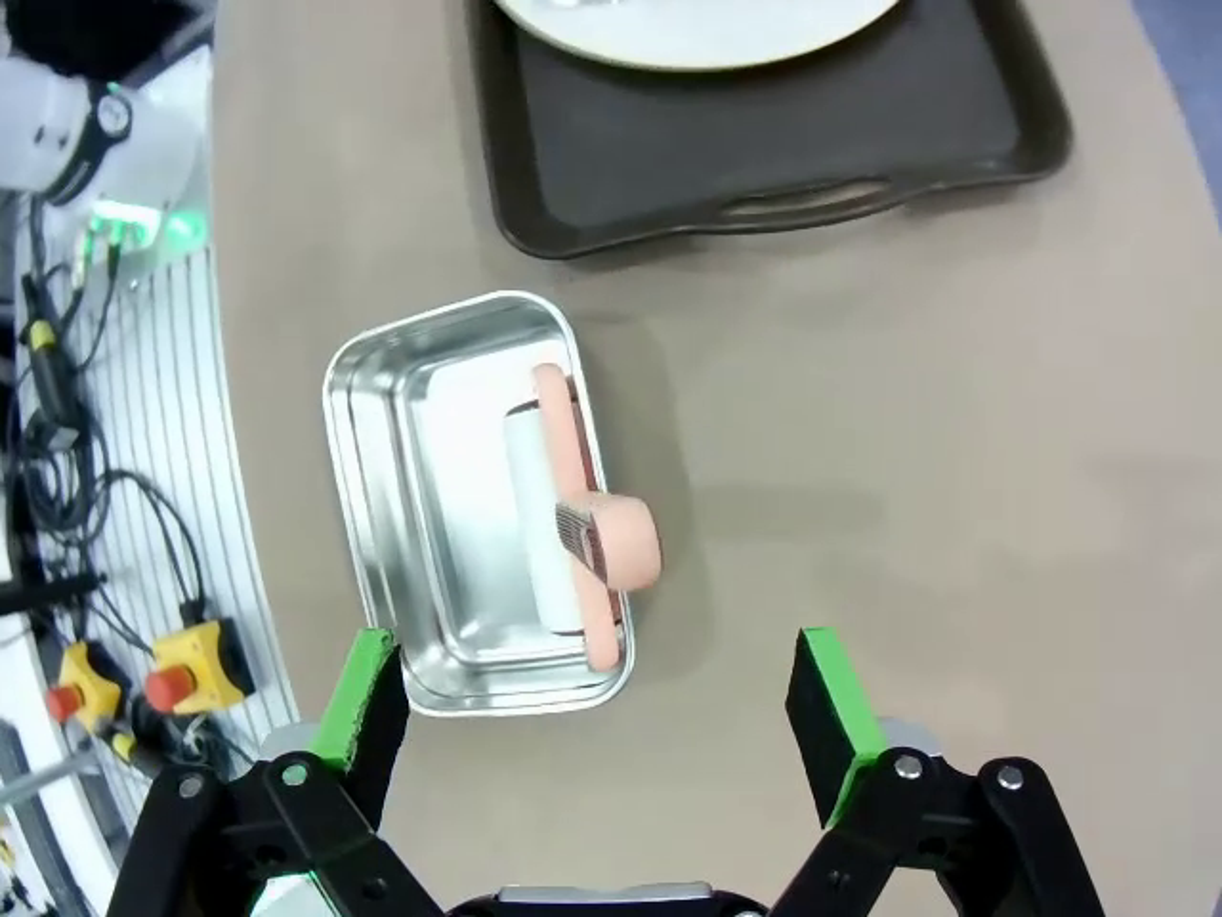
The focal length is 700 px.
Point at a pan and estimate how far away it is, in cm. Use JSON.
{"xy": [411, 497], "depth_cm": 35.6}
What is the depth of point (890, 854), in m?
0.076
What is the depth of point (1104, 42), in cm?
25.9
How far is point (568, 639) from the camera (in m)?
0.341
